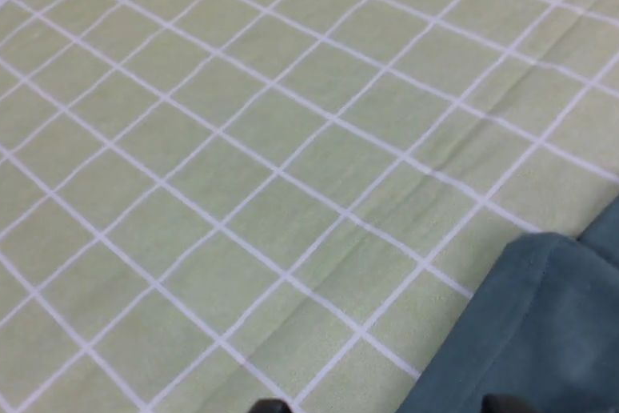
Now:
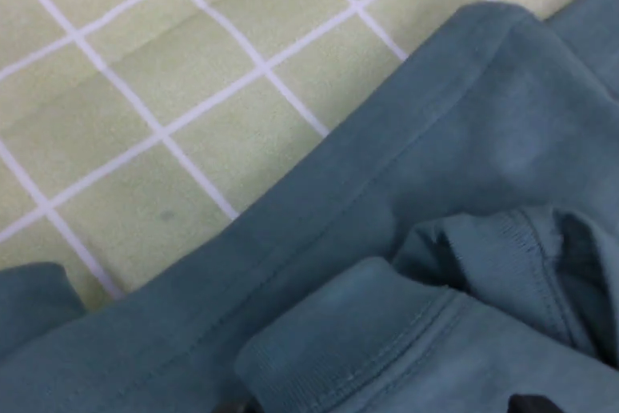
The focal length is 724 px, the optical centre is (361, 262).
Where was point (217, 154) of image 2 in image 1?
[336, 412]
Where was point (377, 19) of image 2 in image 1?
[443, 269]
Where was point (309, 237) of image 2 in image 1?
out of view
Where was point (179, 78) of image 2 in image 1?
[298, 356]
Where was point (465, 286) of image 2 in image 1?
out of view
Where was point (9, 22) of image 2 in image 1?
[172, 342]
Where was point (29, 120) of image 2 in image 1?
out of view
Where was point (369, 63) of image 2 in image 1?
[441, 308]
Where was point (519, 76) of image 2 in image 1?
[564, 293]
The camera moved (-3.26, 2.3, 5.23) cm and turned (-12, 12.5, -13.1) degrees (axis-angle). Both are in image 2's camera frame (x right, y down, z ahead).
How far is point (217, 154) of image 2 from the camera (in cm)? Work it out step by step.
Same point in image 1: (336, 412)
Lens distortion: small
Without the rotation = (336, 412) rotated by (12, -12.5, 13.1) degrees = (160, 234)
Parallax in y = 234 − 154 = 80 px
Pixels from centre = 234 − 262 = -28 px
Depth = (focal length × move down − pixels from centre × move ahead) ÷ parallax = (724 × 2.3 − (-28) × 5.23) ÷ 80 = (1665.2 − (-146.44)) ÷ 80 = 1811.64 ÷ 80 = 22.6 cm
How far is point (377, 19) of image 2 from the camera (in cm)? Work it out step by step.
Same point in image 1: (443, 269)
Lens distortion: small
Without the rotation = (443, 269) rotated by (12, -12.5, 13.1) degrees = (299, 117)
Parallax in y = 117 − 19 = 98 px
Pixels from centre = 117 − 262 = -145 px
Depth = (focal length × move down − pixels from centre × move ahead) ÷ parallax = (724 × 2.3 − (-145) × 5.23) ÷ 98 = (1665.2 − (-758.35)) ÷ 98 = 2423.55 ÷ 98 = 24.7 cm
